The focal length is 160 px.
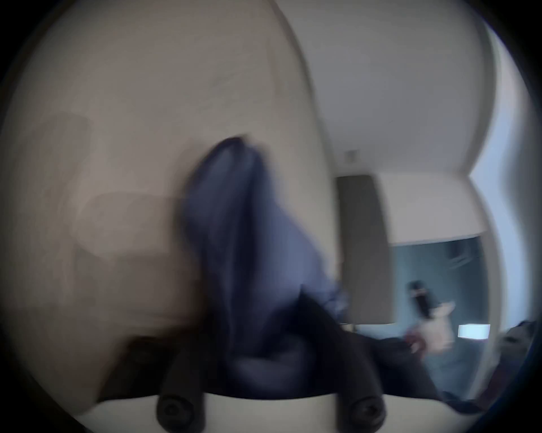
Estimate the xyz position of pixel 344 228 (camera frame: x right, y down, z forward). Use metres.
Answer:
(0.660, 0.105, 1.351)

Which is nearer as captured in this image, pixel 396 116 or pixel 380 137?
pixel 396 116

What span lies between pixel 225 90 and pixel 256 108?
67mm

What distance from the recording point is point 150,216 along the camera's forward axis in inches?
2.62

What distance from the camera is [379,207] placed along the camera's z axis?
1.311 meters

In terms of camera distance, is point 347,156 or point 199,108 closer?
point 199,108

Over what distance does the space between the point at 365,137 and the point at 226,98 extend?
157.5 centimetres

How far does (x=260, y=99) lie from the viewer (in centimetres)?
19.3

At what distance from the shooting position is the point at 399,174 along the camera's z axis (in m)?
1.424

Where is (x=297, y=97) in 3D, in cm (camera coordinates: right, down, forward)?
(10.2, -45.8, 49.8)

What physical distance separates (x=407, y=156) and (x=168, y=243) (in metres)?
1.997

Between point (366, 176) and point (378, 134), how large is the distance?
1.640 feet

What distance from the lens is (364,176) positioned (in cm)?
153.5

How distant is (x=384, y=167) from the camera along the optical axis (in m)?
1.454

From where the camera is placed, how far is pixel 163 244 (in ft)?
0.239

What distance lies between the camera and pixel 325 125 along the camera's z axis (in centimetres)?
122.6

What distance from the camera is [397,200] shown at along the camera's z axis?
4.317ft

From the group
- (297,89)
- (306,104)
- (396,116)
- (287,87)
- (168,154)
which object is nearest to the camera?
(168,154)

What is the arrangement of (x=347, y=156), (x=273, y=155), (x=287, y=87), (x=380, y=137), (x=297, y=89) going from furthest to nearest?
(x=347, y=156) → (x=380, y=137) → (x=297, y=89) → (x=287, y=87) → (x=273, y=155)

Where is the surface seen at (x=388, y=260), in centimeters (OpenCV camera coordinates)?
(95.7, 35.8, 106.2)

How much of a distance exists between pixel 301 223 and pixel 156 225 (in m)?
0.305

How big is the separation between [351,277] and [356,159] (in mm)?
1177

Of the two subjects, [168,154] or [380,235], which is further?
[380,235]
